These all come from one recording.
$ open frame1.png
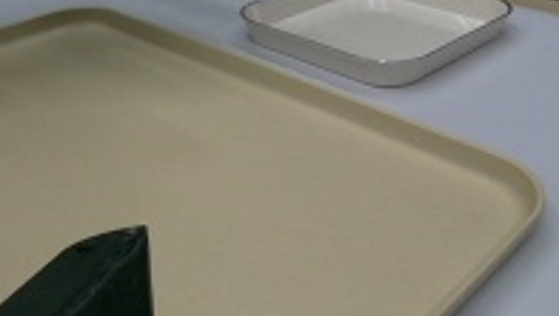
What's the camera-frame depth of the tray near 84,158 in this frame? Around 12.9 inches.
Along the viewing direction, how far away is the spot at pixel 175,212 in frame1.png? Around 11.1 inches.
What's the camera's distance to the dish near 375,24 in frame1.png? Around 17.9 inches.
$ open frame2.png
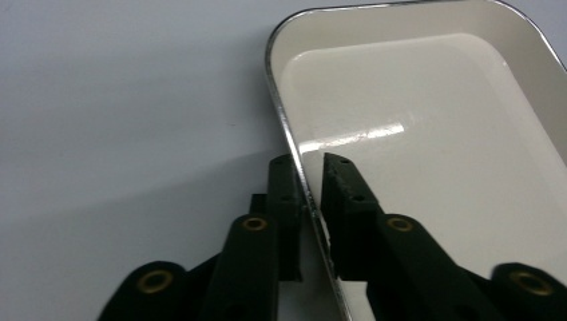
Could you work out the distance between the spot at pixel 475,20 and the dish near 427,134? Around 3.0 inches.
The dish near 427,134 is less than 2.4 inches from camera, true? No.
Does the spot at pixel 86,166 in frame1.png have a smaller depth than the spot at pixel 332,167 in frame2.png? No.
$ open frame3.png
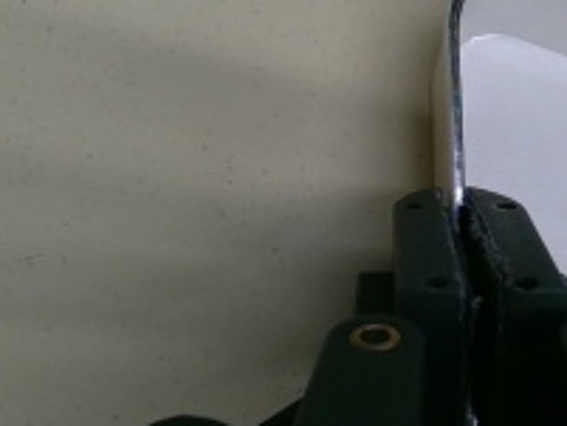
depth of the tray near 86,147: Around 4.3 inches.
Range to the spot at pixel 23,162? Around 4.2 inches.
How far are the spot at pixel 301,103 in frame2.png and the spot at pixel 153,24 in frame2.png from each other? Around 3.0 inches.
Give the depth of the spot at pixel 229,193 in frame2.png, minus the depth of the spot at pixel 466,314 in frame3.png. 1.5 inches.
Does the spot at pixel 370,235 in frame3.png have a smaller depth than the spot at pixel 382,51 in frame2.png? Yes.
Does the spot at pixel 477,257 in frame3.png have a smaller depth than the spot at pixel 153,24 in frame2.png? Yes.
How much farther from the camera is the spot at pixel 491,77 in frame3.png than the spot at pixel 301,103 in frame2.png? 0.9 inches.
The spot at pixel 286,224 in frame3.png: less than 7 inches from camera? Yes.
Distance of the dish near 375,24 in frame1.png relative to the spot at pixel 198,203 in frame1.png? Around 9.0 inches.
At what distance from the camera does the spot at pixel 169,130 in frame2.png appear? Around 4.6 inches.
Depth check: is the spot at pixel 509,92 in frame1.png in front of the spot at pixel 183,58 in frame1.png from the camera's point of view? Yes.
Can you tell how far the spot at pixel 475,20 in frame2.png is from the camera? Around 6.0 inches.
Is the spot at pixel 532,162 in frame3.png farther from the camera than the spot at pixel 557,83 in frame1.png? No.
